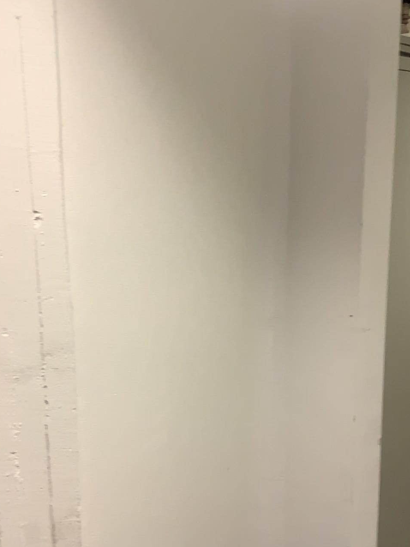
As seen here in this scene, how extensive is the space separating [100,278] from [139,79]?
1.63 feet

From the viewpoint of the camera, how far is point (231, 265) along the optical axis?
2024 millimetres

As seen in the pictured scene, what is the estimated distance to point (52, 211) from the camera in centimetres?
154

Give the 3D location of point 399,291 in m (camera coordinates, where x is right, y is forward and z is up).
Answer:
(0.67, 2.37, -0.06)

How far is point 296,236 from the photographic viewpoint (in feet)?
6.84

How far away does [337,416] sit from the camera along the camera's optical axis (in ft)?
6.92

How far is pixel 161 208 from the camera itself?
5.89 feet

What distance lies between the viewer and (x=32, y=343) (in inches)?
60.3

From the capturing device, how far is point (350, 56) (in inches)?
75.0

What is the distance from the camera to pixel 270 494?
2259 mm

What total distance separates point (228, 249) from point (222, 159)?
0.85 ft

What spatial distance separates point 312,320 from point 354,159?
0.50m

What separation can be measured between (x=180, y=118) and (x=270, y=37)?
16.6 inches

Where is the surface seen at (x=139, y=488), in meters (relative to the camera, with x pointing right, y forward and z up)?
(-0.18, 1.85, -0.59)

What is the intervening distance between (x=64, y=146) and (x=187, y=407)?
2.72 ft

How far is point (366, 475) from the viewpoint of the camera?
2123 millimetres

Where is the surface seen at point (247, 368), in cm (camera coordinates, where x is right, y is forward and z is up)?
(13, 213, -30)
